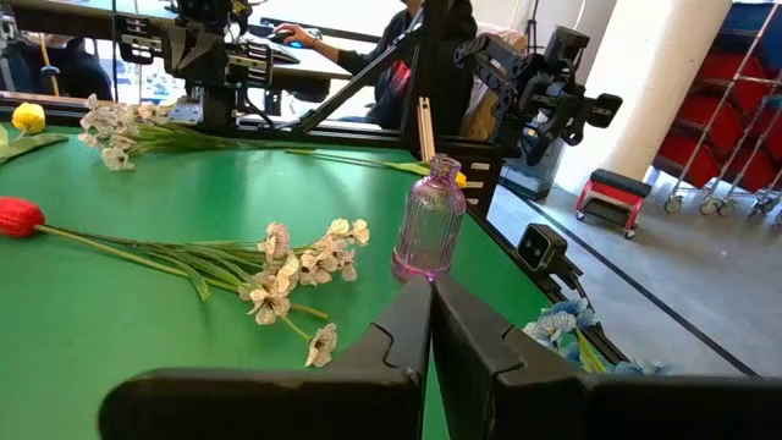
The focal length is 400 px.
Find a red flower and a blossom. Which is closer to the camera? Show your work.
Red flower: pixel (20, 212), depth ≈ 36.3 cm
Blossom: pixel (324, 341), depth ≈ 31.3 cm
Comparison: 31.3 < 36.3
Closer: blossom
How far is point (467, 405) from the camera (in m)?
0.072
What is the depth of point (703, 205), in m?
3.479
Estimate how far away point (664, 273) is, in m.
2.372
